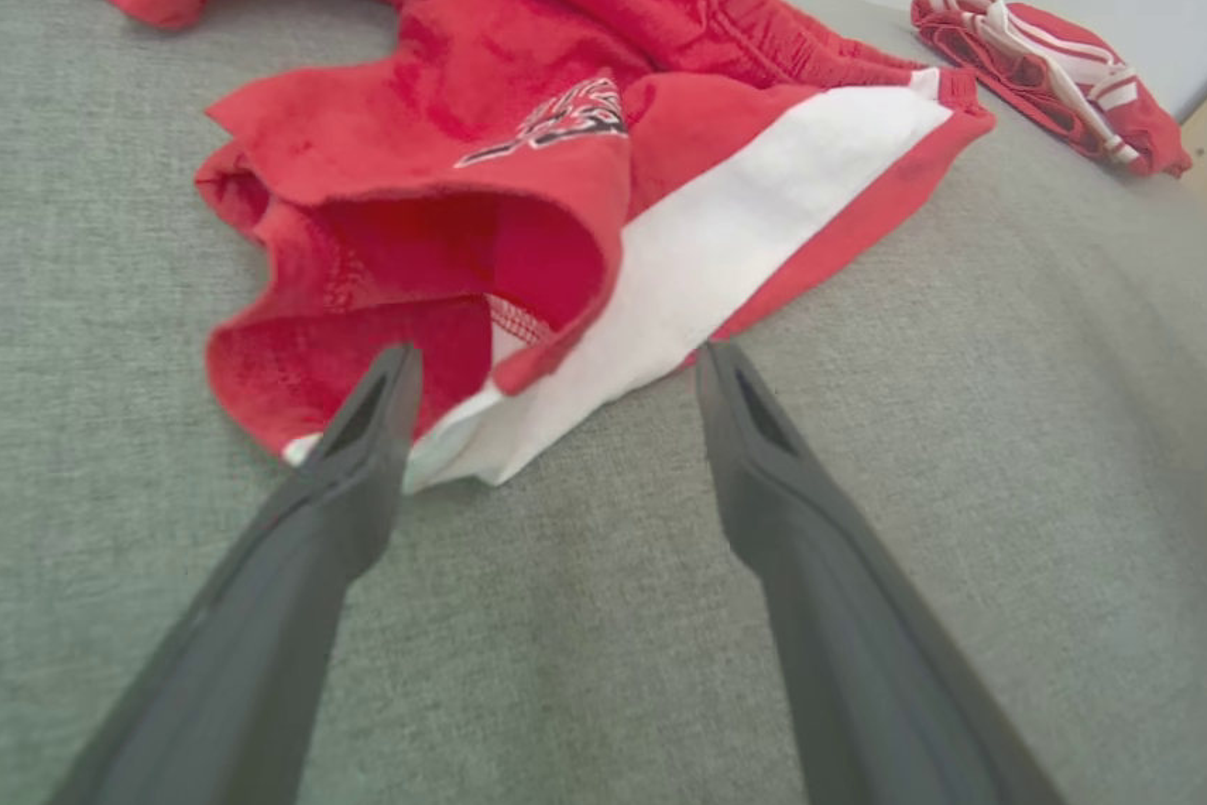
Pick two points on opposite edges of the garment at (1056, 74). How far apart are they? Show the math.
Real size ≈ 6.3 cm
Opposite edges: (1028, 116), (1087, 30)
Size in pixels = √((1087 - 1028)² + (116 - 30)²) = 104 px
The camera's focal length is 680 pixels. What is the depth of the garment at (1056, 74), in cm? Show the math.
Distance from the camera = focal length · real size / size in pixels = 680 · 6.3 / 104 = 41.2 cm
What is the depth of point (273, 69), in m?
0.199
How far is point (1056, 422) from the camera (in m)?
0.221
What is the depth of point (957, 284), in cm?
25.3
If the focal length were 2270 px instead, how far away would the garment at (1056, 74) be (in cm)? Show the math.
Distance from the camera = focal length · real size / size in pixels = 2270 · 6.3 / 104 = 137.5 cm
